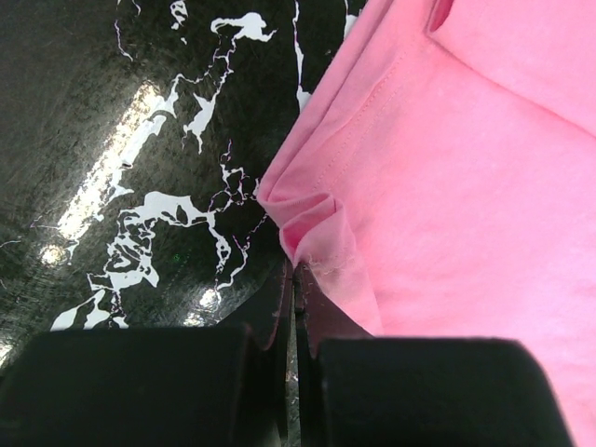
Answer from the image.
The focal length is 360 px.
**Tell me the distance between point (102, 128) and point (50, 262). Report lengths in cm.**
5.9 centimeters

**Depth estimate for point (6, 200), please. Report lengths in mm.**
137 millimeters

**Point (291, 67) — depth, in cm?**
14.4 centimeters

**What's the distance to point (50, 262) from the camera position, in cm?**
14.7 centimeters

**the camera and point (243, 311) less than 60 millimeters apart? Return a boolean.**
false

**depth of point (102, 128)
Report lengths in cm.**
13.7 centimeters

